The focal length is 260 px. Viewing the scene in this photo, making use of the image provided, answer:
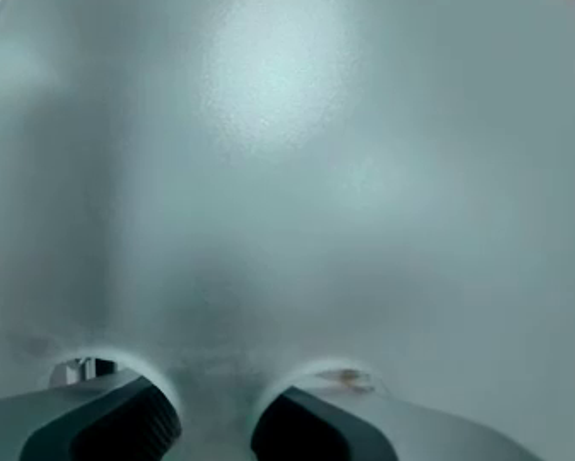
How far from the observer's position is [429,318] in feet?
0.366

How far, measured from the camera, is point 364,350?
0.105 meters

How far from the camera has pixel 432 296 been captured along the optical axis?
112mm

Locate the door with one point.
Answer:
[319,120]

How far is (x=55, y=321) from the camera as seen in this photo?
74 mm

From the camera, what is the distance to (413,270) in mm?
110

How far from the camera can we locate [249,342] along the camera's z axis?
9.0 centimetres
